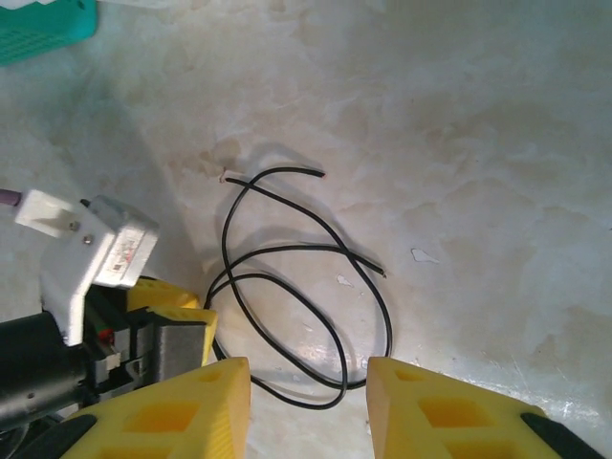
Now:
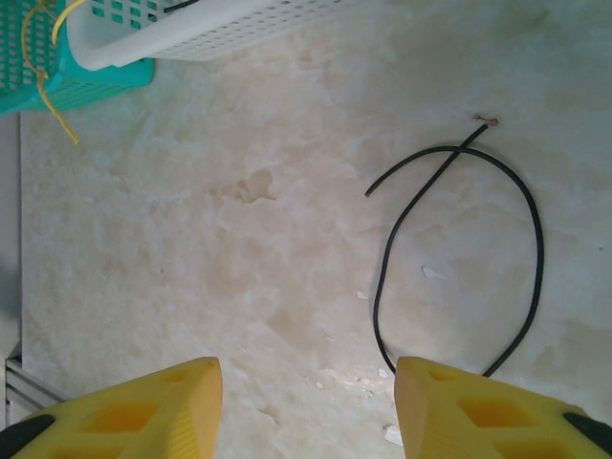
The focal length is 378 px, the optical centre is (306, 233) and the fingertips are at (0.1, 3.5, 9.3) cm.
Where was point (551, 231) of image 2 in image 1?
[559, 209]
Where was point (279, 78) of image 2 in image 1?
[247, 31]
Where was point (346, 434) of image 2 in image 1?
[325, 429]
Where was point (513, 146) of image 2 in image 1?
[517, 113]
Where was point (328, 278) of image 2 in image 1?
[305, 262]
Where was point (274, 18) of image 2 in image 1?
out of view
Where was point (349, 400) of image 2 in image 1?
[328, 393]
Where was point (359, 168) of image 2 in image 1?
[340, 137]
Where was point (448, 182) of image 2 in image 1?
[443, 153]
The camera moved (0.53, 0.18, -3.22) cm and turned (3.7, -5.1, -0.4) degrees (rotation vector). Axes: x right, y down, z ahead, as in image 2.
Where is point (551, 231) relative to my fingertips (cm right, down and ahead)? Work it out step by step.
In image 1: (559, 209)
Lens distortion: small
Without the rotation = (559, 209) rotated by (-3.7, 5.1, 0.4) degrees = (610, 235)
Disparity in x = 610 - 551 = 59 px
Pixels from centre = 610 - 306 = 304 px
Depth = (focal length * move right - pixels from centre * move ahead) / disparity = (378 * 0.53 - 304 * (-3.22)) / 59 = (200.34 - (-978.88)) / 59 = 1179.22 / 59 = 20.0 cm
Right of the camera = (x - centre x) * depth / focal length = (551 - 306) * 20.0 / 378 = 13.0 cm
Down from the camera = (y - centre y) * depth / focal length = (231 - 233) * 20.0 / 378 = -0.1 cm
Offset = (right, down, depth) - fingertips = (13.0, -0.1, 20.0) - (0.1, 3.5, 9.3) = (12.9, -3.6, 10.7) cm
Would closing now pinch that exact spot? no
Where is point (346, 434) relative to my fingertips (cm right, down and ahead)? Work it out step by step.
In image 1: (325, 429)
Lens distortion: small
Without the rotation = (325, 429) rotated by (-3.7, 5.1, 0.4) degrees = (359, 463)
Disparity in y = 463 - 434 = 29 px
Pixels from centre = 463 - 233 = 230 px
Depth = (focal length * move down - pixels from centre * move ahead) / disparity = (378 * 0.18 - 230 * (-3.22)) / 29 = (68.04 - (-740.6)) / 29 = 808.64 / 29 = 27.9 cm
Right of the camera ~ 3.0 cm
Down from the camera ~ 15.0 cm
Offset = (right, down, depth) - fingertips = (3.0, 15.0, 27.9) - (0.1, 3.5, 9.3) = (2.9, 11.5, 18.6) cm
Would closing now pinch that exact spot? no
